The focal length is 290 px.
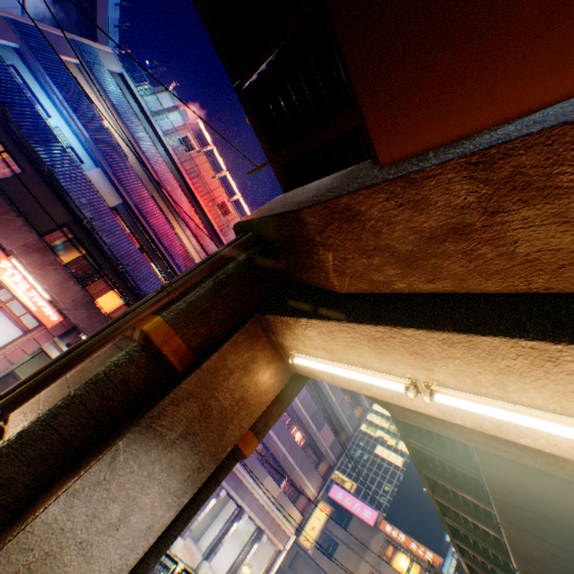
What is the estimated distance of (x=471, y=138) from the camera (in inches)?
111

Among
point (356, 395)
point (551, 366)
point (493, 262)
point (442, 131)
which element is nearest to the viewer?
point (551, 366)

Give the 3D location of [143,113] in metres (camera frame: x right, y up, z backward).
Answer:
(-11.02, 13.37, -22.11)

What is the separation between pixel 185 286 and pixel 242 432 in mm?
2749

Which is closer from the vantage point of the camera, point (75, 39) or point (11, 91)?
point (11, 91)

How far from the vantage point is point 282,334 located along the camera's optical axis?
5.16m

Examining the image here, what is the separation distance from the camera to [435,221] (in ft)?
9.46

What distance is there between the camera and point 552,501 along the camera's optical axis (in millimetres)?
5371

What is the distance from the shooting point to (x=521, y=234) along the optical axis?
248 centimetres

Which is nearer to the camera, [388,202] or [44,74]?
[388,202]

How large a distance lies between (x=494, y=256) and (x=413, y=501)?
68751mm

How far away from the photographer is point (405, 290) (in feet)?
11.9

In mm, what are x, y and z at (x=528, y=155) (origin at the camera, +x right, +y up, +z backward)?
(1819, 989, -2160)

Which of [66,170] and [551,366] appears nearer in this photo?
[551,366]

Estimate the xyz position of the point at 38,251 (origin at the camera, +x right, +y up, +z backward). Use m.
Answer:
(-11.07, 1.58, -12.77)

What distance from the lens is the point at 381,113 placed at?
134 inches

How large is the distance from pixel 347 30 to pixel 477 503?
1441 cm

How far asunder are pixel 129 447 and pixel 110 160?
58.7ft

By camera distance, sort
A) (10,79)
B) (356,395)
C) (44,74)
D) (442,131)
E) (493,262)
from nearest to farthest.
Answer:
(493,262)
(442,131)
(10,79)
(44,74)
(356,395)

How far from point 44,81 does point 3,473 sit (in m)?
19.2

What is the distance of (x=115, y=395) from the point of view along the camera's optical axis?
4.11 m

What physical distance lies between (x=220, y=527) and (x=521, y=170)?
33.9 meters

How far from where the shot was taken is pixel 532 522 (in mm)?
6133
